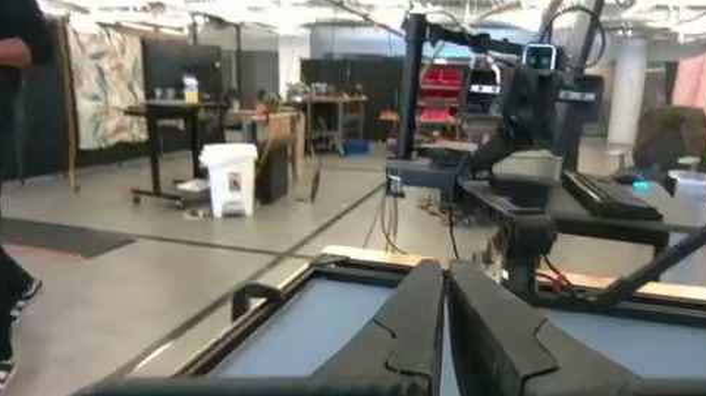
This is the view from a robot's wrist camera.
Where along the depth axis is the spot at 38,90, counting from the camera?

5.09 m

From this vantage point, how far off is the spot at 297,59?

5.71 m

For this photo, is the spot at 169,143 or the spot at 212,66 closer to the camera?

The spot at 212,66

Depth to the spot at 88,178, please.

5.42 m

what depth is the spot at 662,289 at

0.80 m

How far does the camera sit from the spot at 590,317?

0.73 m

